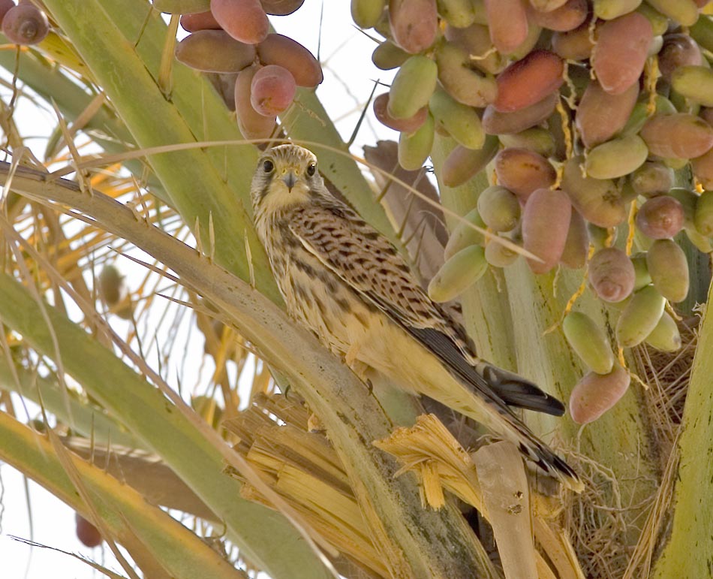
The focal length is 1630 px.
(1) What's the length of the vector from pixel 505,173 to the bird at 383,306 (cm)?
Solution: 40.6cm.
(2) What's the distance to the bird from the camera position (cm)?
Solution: 110.3cm.
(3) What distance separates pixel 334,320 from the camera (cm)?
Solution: 114.7cm.
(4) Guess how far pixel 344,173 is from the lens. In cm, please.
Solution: 101.5cm.
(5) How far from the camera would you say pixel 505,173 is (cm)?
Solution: 70.4cm.
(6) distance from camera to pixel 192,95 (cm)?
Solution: 92.3cm.
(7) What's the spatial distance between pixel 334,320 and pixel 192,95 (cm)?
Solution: 27.1cm.
